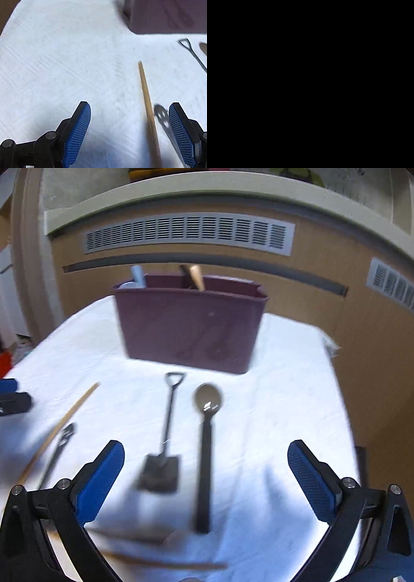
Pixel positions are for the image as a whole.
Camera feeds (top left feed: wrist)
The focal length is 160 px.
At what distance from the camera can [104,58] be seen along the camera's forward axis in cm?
21.4

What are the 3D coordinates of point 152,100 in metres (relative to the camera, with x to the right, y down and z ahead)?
(0.058, 0.020, 0.182)

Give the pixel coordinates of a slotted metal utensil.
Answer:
(163,120)

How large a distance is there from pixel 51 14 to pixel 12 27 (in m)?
0.081

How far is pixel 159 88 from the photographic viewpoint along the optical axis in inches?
7.54

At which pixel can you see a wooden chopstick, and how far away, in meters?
(149, 109), 0.174 meters

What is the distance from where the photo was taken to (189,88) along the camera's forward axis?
0.191 metres

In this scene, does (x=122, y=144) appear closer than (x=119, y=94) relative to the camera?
Yes

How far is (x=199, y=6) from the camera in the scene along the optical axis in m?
0.201

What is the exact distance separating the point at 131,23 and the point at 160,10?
5.4 cm

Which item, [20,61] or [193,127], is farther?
[20,61]

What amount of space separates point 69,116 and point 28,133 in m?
0.052

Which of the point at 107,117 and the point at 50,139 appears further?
the point at 107,117

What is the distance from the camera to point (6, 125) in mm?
156

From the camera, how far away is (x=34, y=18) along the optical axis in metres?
0.258

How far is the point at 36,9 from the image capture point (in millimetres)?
274

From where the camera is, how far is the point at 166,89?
191mm

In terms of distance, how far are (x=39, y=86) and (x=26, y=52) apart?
6.7 centimetres

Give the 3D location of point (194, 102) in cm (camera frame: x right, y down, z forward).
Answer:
(11.6, 2.7, 18.0)
